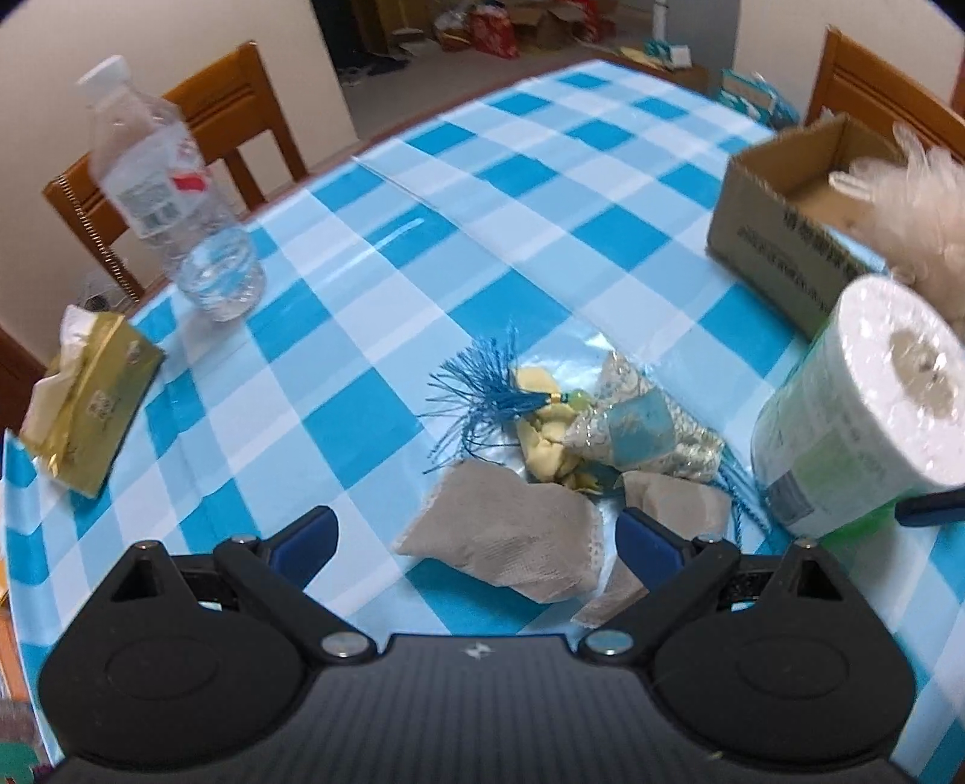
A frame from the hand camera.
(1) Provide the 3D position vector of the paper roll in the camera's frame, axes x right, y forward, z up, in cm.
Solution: (14.1, 11.9, -0.8)
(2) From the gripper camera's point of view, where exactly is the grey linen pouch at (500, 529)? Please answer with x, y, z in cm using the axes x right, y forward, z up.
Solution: (0.9, 17.8, -5.0)
